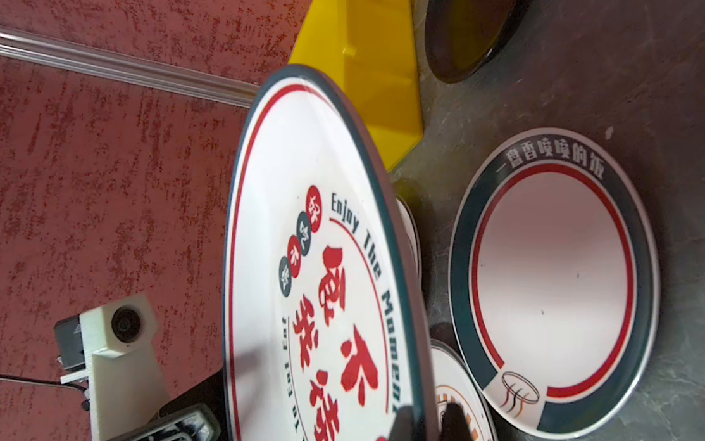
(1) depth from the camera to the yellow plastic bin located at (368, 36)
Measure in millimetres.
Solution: The camera is 450 mm from the yellow plastic bin located at (368, 36).
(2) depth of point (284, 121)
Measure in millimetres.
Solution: The camera is 176 mm from point (284, 121).
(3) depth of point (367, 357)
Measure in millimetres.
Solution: The camera is 140 mm from point (367, 357).
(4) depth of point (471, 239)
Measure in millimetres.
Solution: The camera is 345 mm from point (471, 239).
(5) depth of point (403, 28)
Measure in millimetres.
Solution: The camera is 484 mm from point (403, 28).
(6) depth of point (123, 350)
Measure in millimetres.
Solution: The camera is 294 mm from point (123, 350).
